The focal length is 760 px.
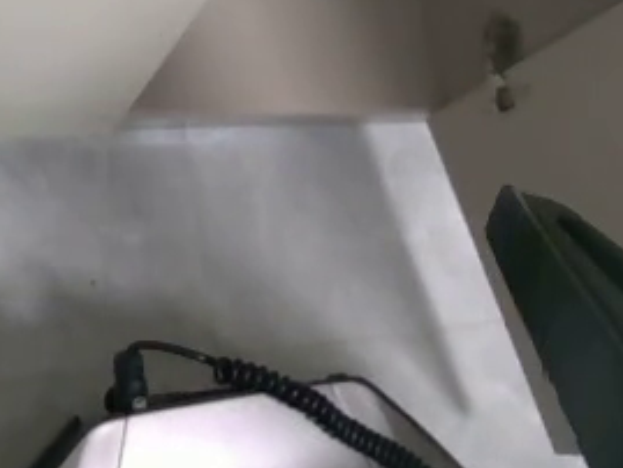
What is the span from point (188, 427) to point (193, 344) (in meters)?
0.280

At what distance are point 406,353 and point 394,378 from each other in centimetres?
3.6

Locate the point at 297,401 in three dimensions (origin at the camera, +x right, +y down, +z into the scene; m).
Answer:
(-0.014, 0.130, 0.586)

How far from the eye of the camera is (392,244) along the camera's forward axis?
98.0cm

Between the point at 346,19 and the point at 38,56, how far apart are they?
0.424m

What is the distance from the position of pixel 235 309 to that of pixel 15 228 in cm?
26.2

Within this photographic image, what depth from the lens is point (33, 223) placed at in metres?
0.761

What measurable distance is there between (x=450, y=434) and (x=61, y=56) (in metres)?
0.661

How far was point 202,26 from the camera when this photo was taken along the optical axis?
75.9 cm

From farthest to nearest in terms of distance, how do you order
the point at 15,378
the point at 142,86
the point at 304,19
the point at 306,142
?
the point at 306,142
the point at 304,19
the point at 15,378
the point at 142,86

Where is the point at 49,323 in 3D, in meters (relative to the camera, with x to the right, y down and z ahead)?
(-0.273, 0.094, 0.747)

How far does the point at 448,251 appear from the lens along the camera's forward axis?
3.340 feet

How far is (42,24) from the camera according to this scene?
470 millimetres

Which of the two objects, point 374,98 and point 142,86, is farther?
point 374,98

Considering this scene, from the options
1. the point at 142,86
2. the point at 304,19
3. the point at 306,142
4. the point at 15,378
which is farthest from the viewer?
the point at 306,142

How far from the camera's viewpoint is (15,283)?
0.739 meters

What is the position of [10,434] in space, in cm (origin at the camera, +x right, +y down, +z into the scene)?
(-29.9, 20.1, 70.0)

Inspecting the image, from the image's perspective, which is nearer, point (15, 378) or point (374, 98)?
point (15, 378)

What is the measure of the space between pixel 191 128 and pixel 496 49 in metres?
0.337

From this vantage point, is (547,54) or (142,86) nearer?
(142,86)

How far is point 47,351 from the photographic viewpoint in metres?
0.738

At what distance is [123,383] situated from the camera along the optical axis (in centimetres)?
56.6

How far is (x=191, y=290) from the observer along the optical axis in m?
0.835
